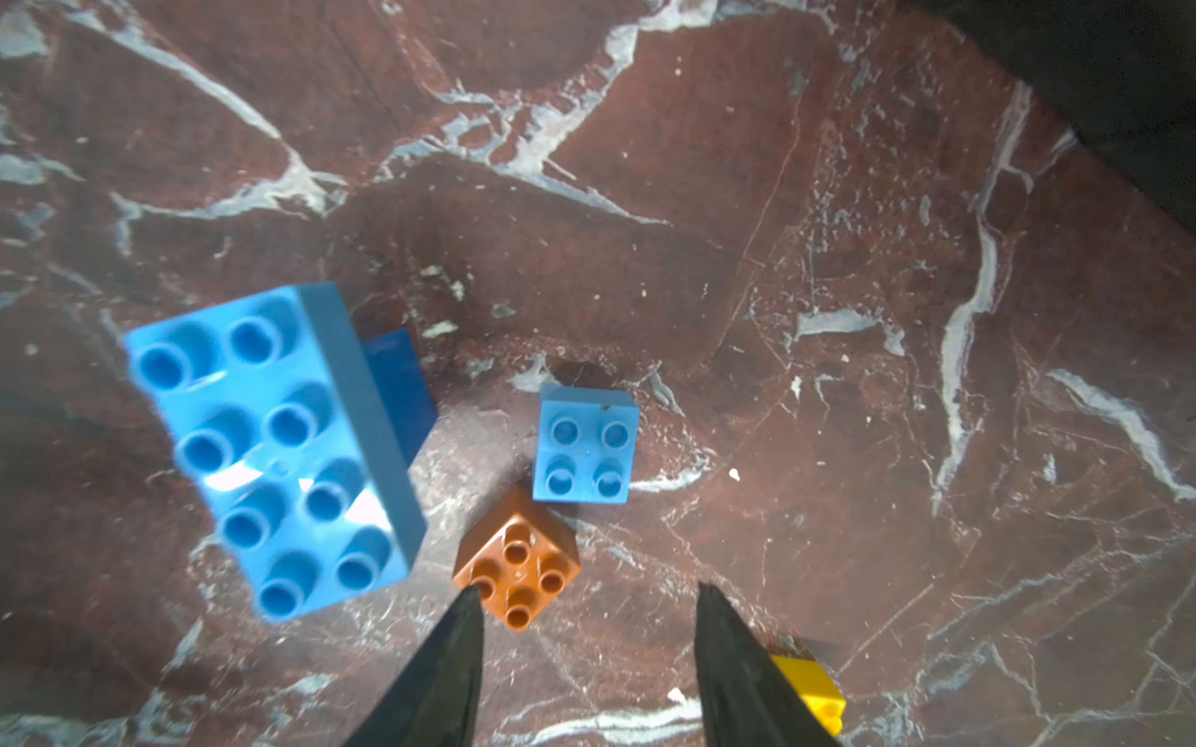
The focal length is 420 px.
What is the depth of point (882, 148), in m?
0.150
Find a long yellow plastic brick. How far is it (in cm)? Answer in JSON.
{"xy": [803, 673], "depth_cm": 18.5}
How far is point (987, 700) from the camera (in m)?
0.218
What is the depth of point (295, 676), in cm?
16.0
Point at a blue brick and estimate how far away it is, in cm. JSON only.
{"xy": [255, 371], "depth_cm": 8.2}
